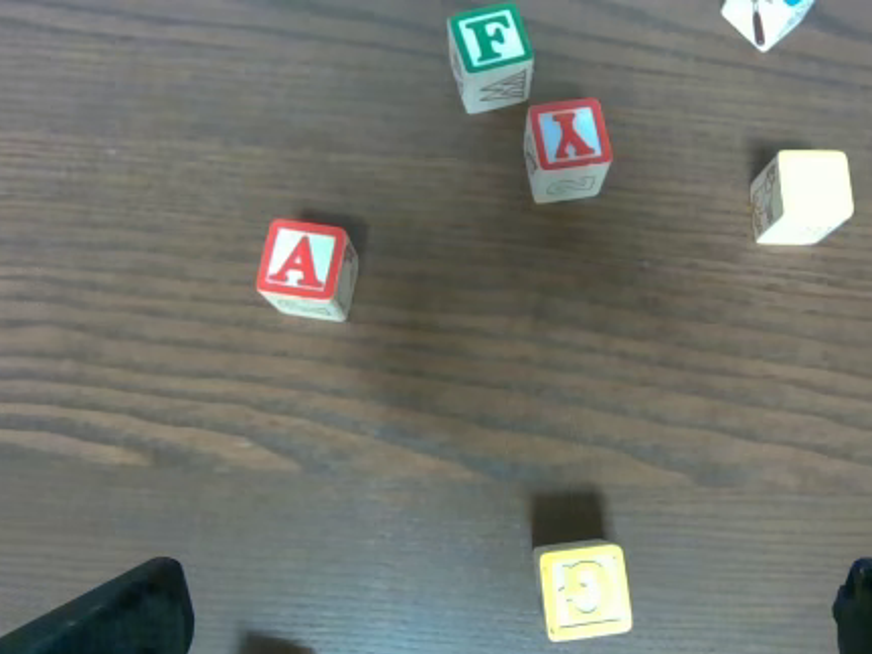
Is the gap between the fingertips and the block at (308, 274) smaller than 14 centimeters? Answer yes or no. no
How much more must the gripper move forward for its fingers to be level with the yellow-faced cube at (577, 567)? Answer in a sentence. Depth-wise, along the approach, the yellow-faced cube at (577, 567) lies in front of the fingers by 10.7 centimeters.
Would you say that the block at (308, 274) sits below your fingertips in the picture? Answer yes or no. No.
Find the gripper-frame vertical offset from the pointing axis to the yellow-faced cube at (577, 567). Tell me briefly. You'd move 9.5 centimeters down.
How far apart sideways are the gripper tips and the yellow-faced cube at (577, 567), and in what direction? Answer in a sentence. Centering the tool tip on the yellow-faced cube at (577, 567) calls for a sideways translation of 2.5 centimeters right.
